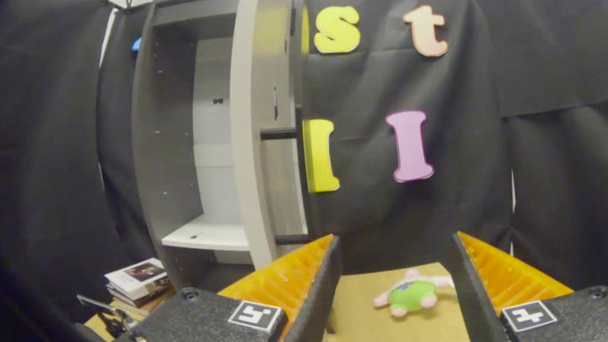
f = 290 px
Ranking the spot at x=478, y=130 and the spot at x=238, y=153 by depth, the farther comes out as the spot at x=478, y=130.
Ranking the dark handle at pixel x=282, y=134 and the plush toy at pixel x=411, y=294 by depth, the farther comes out as the plush toy.
Ranking the spot at x=364, y=317 and the spot at x=525, y=282 by depth, the farther comes out as the spot at x=364, y=317.
Ranking the spot at x=170, y=243 and the spot at x=478, y=67 by depth, the farther comes out as the spot at x=478, y=67.
The spot at x=524, y=89 is at a depth of 75.0cm.
The estimated distance from the plush toy at pixel x=411, y=294 to the dark handle at pixel x=282, y=134 is 72.1cm.
